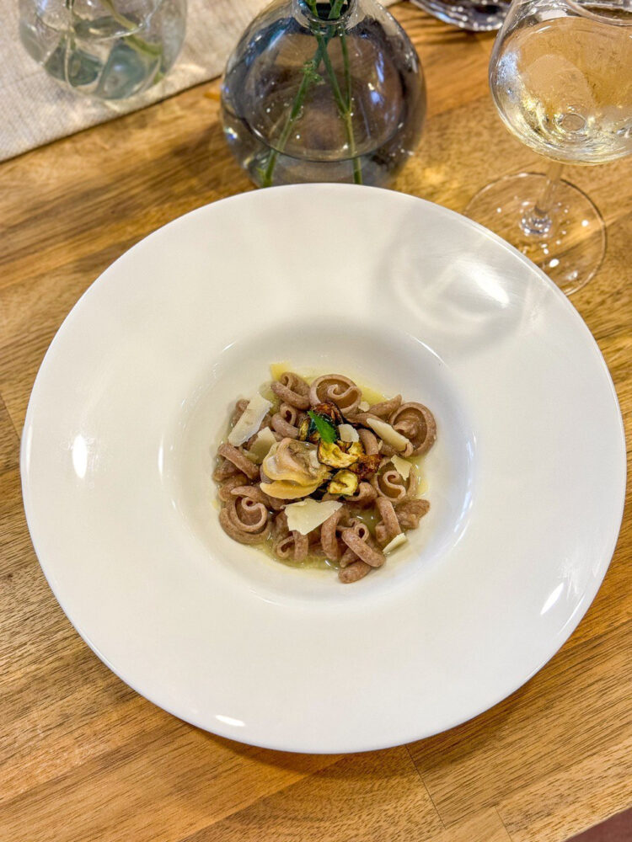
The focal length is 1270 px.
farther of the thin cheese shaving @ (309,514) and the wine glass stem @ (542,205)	the wine glass stem
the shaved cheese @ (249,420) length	26 millimetres
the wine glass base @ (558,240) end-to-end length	72 millimetres
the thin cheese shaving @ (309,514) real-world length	25 millimetres
